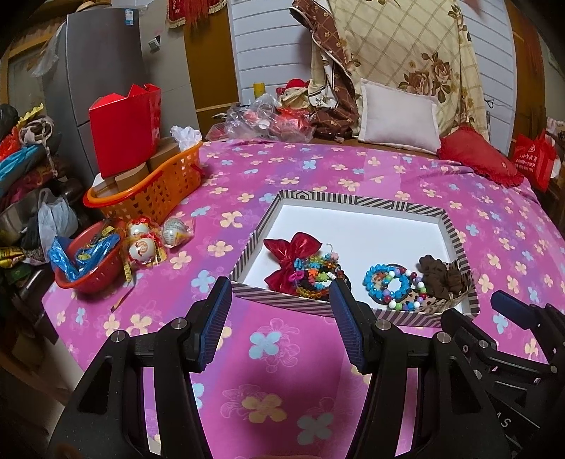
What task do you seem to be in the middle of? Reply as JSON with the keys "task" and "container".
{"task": "sorting or picking up hair accessories and beaded jewellery", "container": "shallow white tray with a patterned rim"}

Find the distance between the orange basket at (x=155, y=192) and the camera. Give it in millimeters.
402

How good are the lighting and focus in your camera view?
The scene is brightly lit and mostly in sharp focus.

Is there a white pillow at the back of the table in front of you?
Yes, there is.

